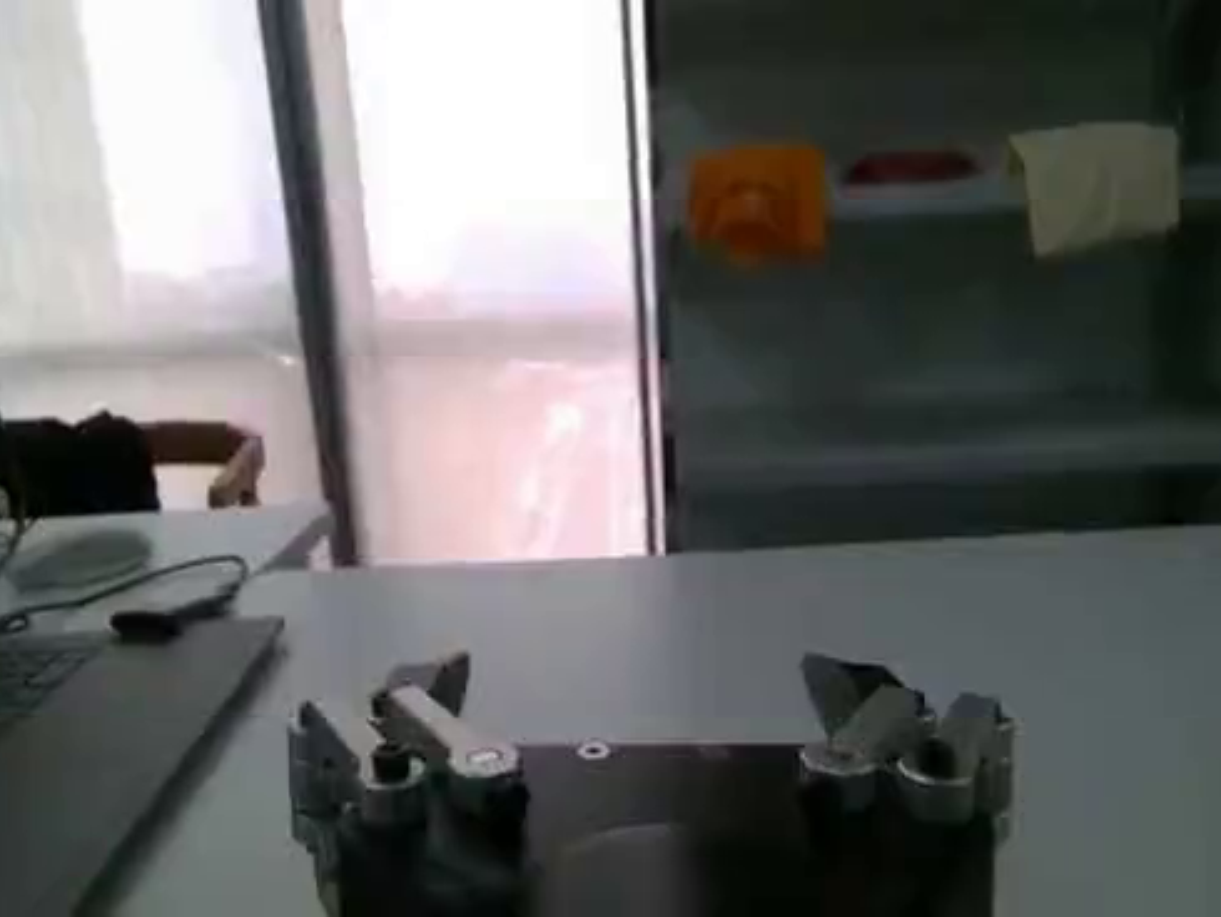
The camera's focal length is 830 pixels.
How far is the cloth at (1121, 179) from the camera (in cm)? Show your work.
True size ≈ 19.6 cm
Opposite edges: (1028, 195), (1177, 171)
Apparent size = sqrt((1177 - 1028)^2 + (195 - 171)^2) = 151 px
Distance = focal length * true size / apparent size = 830 * 19.6 / 151 = 107.7 cm
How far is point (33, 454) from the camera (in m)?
1.516
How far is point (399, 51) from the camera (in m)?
1.619
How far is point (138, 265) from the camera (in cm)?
177.2
